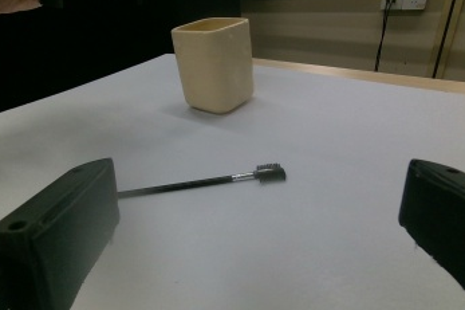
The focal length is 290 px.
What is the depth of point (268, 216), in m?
0.232
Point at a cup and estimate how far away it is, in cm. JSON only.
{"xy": [215, 63], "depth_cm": 35.5}
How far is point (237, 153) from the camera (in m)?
0.314
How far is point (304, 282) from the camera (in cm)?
18.2
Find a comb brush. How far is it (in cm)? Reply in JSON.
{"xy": [216, 183], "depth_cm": 27.6}
